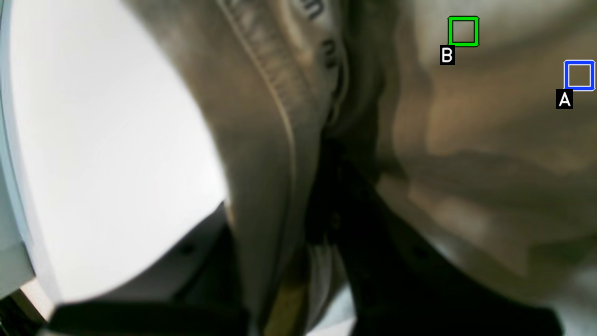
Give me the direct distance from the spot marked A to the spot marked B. 1.6 in
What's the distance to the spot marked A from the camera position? 3.2 in
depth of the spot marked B 3.5 in
